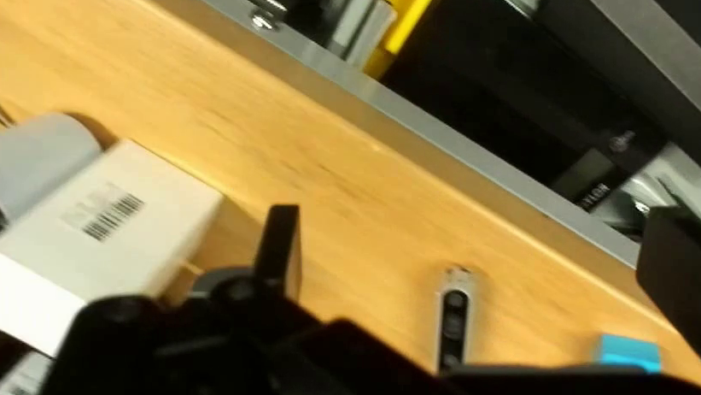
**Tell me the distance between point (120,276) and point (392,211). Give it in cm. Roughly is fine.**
17 centimetres.

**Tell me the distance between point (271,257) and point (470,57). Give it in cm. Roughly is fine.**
37 centimetres.

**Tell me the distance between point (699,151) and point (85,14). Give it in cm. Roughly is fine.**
42 centimetres.

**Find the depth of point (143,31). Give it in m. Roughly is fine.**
0.38 metres.

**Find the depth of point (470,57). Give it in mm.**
464 millimetres.

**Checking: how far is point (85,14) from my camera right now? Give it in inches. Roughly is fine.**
15 inches.

